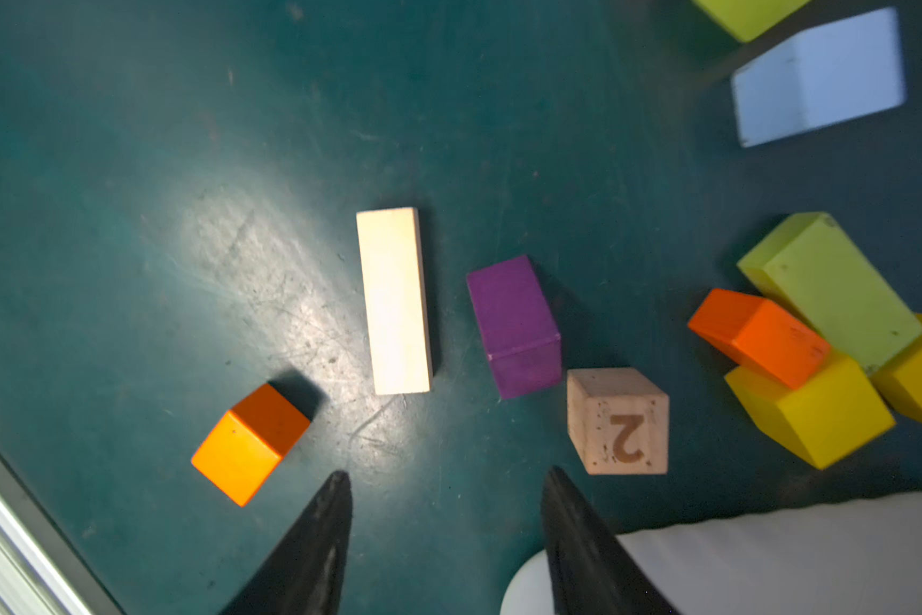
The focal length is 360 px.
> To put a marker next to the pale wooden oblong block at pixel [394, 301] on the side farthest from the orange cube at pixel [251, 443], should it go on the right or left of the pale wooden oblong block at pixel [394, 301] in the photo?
right
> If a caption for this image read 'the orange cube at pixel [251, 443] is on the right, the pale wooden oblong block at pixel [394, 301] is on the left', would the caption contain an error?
yes
